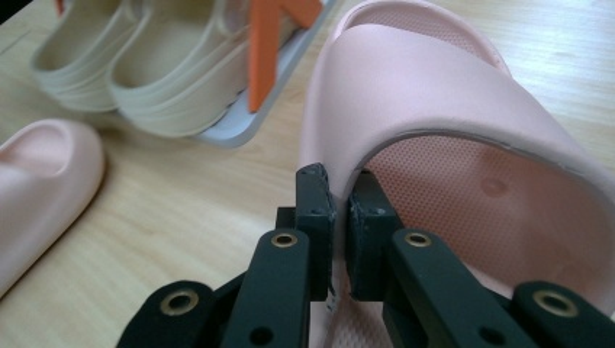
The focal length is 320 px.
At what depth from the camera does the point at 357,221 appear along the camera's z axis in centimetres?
7.7

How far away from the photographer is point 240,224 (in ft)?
0.73

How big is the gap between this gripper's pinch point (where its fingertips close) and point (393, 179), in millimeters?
65

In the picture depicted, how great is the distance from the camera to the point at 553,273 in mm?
107

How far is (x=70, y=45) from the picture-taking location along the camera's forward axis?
0.29 meters

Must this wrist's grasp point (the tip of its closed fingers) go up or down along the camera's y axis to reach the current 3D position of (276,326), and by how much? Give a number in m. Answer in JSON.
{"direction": "down", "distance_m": 0.017}

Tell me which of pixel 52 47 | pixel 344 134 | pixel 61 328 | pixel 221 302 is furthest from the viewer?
pixel 52 47

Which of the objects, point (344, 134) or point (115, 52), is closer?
point (344, 134)

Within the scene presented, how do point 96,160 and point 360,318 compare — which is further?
point 96,160

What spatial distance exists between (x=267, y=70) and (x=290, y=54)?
47 mm

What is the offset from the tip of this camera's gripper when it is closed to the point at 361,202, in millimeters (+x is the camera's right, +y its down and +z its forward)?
(5, 1, -31)

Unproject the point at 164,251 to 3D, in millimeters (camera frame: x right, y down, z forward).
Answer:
(-101, 56, 224)

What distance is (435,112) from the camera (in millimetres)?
81

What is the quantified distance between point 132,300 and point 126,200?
0.270 ft

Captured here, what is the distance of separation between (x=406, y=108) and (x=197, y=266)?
182 millimetres

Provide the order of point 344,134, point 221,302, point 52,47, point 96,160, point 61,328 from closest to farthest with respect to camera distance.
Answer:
point 221,302 → point 344,134 → point 61,328 → point 96,160 → point 52,47

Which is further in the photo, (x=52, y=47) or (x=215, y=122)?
(x=52, y=47)

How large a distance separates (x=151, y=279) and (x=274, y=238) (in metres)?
0.18

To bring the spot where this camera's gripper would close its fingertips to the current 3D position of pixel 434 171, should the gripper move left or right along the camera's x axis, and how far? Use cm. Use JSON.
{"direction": "right", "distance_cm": 5.7}

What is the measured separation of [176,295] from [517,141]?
3.33 inches

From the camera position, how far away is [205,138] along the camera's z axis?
0.26 metres

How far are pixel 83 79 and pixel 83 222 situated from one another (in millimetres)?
118

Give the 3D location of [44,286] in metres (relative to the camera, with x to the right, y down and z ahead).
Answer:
(-0.192, 0.082, 0.229)

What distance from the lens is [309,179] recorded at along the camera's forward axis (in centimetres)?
9.3

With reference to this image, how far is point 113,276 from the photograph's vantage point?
8.74 inches

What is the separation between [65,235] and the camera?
24.9 cm

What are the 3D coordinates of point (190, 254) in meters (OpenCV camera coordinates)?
(-0.081, 0.056, 0.219)
